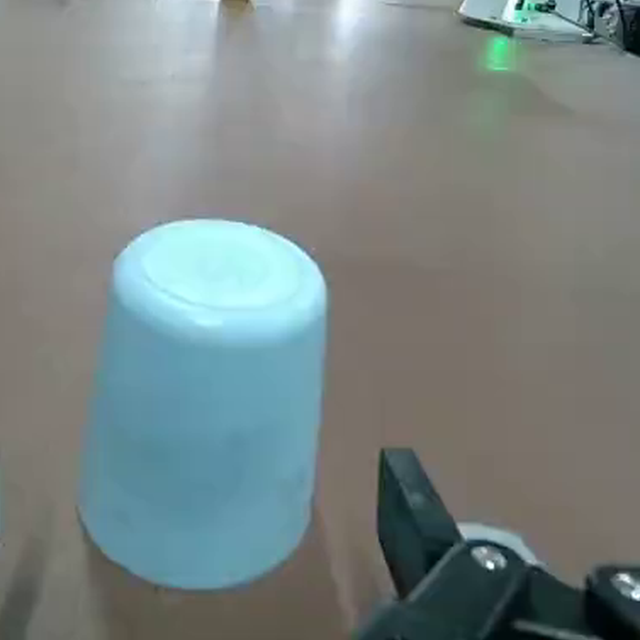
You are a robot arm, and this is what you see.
Input: Let me know the depth of the blue cup at x=209, y=406. In m, please.
Output: 0.165 m
Input: To point the jaws dead-on at the blue cup at x=209, y=406, how much should they move horizontally and vertically in the end effector's frame? In m, please.
Output: 0.004 m to the right, then 0.009 m up
